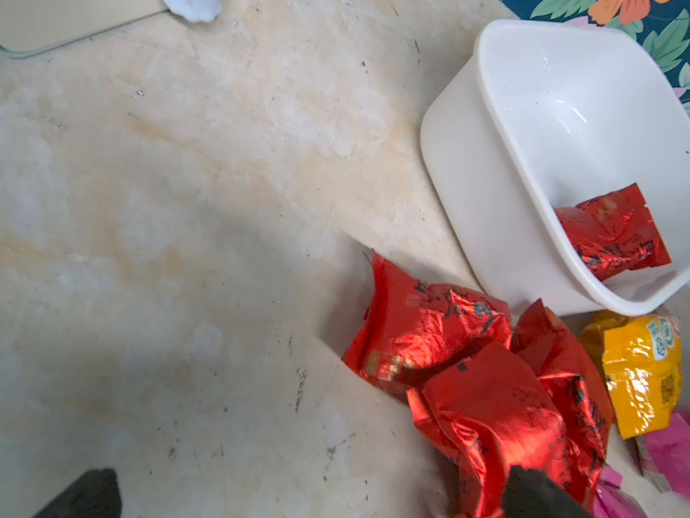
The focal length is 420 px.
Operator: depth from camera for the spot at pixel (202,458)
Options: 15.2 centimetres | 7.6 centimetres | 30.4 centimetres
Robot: 15.2 centimetres
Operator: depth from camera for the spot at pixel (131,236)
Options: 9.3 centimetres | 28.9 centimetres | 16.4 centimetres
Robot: 16.4 centimetres
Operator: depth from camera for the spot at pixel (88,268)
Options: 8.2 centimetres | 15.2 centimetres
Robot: 15.2 centimetres
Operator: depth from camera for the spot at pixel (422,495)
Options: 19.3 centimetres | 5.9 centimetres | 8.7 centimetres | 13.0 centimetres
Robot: 19.3 centimetres
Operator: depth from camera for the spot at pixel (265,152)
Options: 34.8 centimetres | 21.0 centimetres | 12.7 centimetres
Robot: 21.0 centimetres
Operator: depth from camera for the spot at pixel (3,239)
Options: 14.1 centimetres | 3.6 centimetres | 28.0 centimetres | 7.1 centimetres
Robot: 14.1 centimetres
